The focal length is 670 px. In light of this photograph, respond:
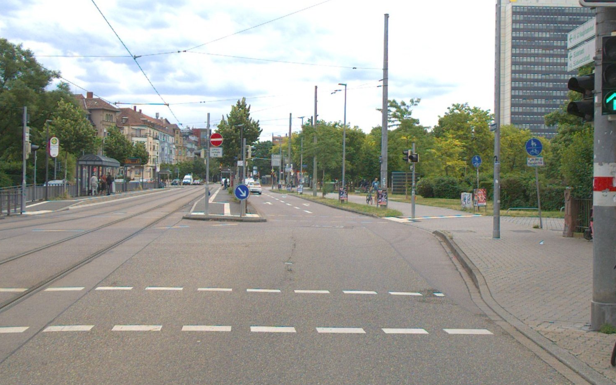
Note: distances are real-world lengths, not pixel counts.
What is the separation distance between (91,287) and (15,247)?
6.47m

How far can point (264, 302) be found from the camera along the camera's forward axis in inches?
342

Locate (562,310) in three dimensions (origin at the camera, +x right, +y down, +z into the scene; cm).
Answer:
(320, 142, 844)

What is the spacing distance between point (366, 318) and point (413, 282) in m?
3.48

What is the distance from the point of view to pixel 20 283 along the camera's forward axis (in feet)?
32.7

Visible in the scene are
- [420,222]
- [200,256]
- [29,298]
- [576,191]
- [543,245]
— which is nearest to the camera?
[29,298]

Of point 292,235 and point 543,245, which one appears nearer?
point 543,245

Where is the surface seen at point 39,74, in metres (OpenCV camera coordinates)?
(-24.71, -10.39, 61.29)

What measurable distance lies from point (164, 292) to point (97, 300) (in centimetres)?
99

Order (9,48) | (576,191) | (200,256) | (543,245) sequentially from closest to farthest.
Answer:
(200,256)
(543,245)
(576,191)
(9,48)

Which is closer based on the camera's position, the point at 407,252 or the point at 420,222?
the point at 407,252

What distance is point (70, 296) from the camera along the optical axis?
882 centimetres

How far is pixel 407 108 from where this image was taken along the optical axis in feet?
193

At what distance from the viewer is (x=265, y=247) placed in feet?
53.7

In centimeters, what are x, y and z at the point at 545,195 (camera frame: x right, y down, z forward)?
(1397, 19, 3929)

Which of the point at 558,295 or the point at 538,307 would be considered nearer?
the point at 538,307

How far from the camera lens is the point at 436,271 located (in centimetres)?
1273

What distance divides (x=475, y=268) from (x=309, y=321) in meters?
5.57

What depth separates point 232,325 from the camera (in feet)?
24.0

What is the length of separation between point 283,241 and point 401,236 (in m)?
4.75

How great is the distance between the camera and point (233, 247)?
16.2 meters

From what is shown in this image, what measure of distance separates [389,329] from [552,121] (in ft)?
143

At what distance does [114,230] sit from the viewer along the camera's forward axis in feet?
70.0
